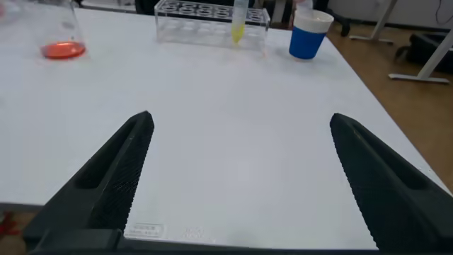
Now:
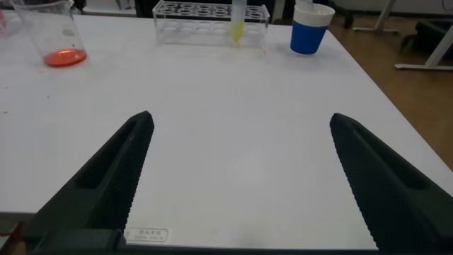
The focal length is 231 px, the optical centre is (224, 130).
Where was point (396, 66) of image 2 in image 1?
[390, 75]
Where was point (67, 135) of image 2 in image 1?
[64, 128]
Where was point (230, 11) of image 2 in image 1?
[231, 13]
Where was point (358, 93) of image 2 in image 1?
[353, 100]
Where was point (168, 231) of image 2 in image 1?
[164, 227]
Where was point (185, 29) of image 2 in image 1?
[186, 28]
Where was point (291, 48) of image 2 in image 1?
[290, 52]
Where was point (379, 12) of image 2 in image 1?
[375, 22]
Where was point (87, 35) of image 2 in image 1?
[87, 29]
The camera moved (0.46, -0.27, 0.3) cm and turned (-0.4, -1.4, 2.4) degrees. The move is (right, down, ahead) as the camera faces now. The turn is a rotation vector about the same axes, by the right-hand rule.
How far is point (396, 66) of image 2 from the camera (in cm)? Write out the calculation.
Same point in image 1: (390, 75)
Lens distortion: small
With the camera's turn undone = (390, 75) rotated by (0.4, 1.4, -2.4) degrees = (396, 65)
Disparity in y = 65 - 66 = -1 px, too small to triangulate
Estimated depth: about 202.8 cm
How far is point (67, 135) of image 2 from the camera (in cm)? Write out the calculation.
Same point in image 1: (64, 128)
Lens distortion: small
With the camera's turn undone = (64, 128) rotated by (0.4, 1.4, -2.4) degrees = (72, 133)
Disparity in x = 72 - 67 = 5 px, too small to triangulate
Estimated depth: about 30.0 cm
